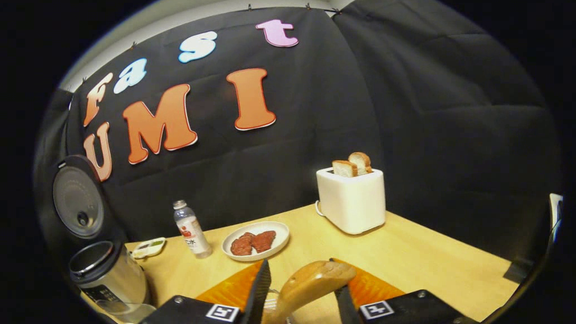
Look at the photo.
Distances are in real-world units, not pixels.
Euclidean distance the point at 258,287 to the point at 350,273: 60 millimetres.
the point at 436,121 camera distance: 477 millimetres.
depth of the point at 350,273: 88 millimetres.
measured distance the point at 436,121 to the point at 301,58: 631 millimetres.
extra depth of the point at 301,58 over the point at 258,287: 602 millimetres.
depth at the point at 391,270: 225 millimetres.
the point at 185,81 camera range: 583 millimetres.
